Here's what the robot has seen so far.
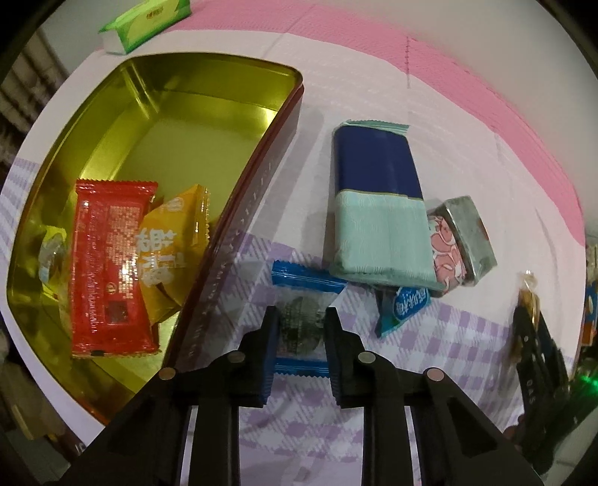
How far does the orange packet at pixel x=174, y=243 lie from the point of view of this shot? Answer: That's 9.7 centimeters.
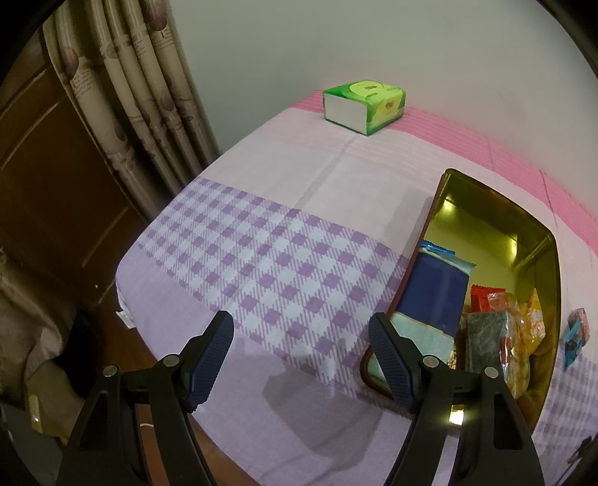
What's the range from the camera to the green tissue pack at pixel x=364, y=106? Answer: 28.9 centimeters from the camera.
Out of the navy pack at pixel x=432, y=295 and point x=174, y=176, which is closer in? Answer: The navy pack at pixel x=432, y=295 is in front.
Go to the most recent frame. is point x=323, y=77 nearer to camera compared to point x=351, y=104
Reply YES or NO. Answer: NO
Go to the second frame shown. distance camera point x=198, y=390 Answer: I'd say 6.5 centimeters.
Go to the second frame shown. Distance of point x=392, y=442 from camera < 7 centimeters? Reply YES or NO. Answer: NO
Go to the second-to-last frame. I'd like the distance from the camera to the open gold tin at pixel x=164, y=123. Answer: Estimated at 14.3 centimeters.
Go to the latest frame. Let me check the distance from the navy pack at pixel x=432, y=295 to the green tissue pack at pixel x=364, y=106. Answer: That's roughly 29.1 centimeters.
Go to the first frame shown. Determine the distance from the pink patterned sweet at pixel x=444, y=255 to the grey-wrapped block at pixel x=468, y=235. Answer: Around 3.1 centimeters.
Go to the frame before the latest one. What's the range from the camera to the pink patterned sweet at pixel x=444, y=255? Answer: Roughly 12.3 centimeters from the viewpoint.
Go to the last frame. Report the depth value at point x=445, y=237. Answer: About 21.4 centimeters from the camera.
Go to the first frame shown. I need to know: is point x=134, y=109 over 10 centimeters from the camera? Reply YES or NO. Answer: YES
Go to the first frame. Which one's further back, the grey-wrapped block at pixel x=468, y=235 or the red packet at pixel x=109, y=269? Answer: The grey-wrapped block lies farther out.
